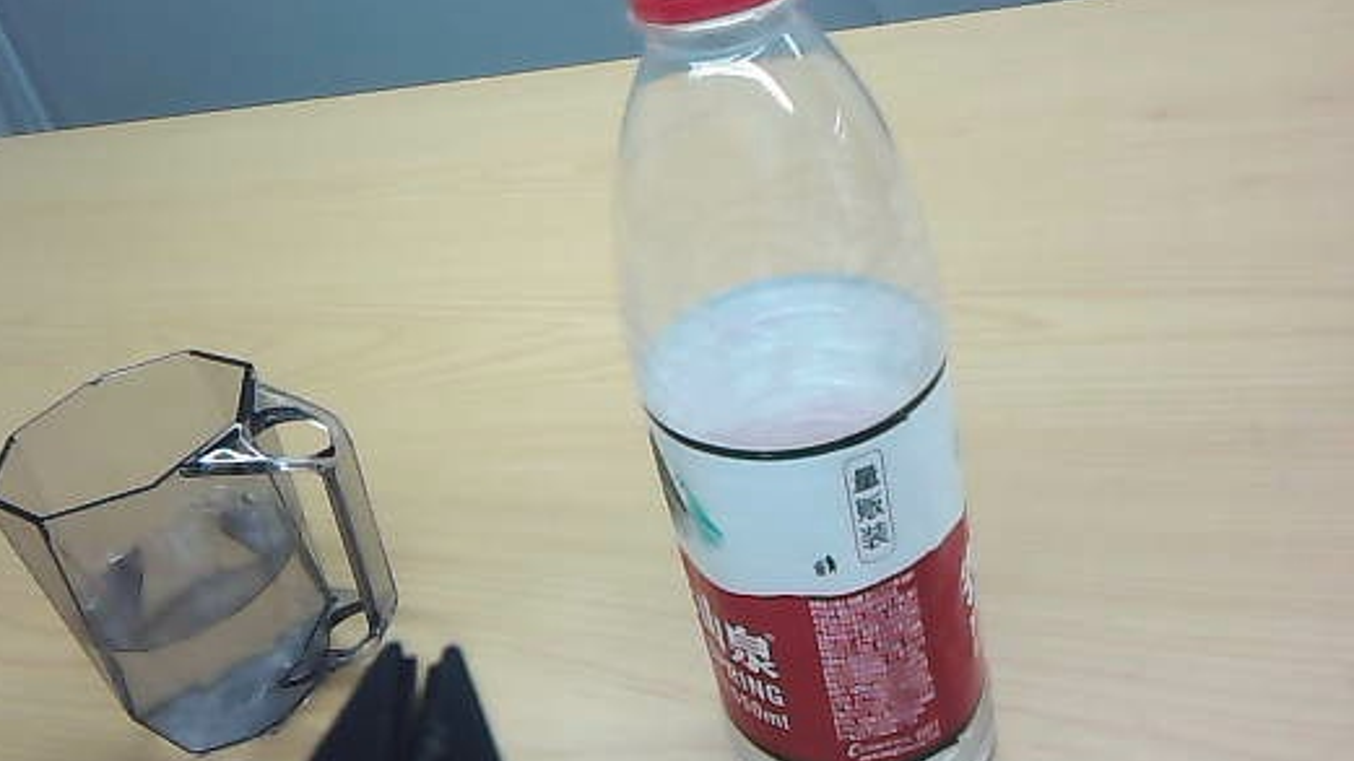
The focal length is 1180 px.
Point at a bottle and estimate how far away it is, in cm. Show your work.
Location: (778, 292)
Edges: (643, 399), (945, 345)
Size in pixels = √((945 - 643)² + (399 - 345)²) = 307 px
Physical size ≈ 6.1 cm
Distance from the camera = focal length × physical size / size in pixels = 1180 × 6.1 / 307 = 23.4 cm
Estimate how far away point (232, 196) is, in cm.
81.8
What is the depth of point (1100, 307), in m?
0.452
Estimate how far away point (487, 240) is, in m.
0.652
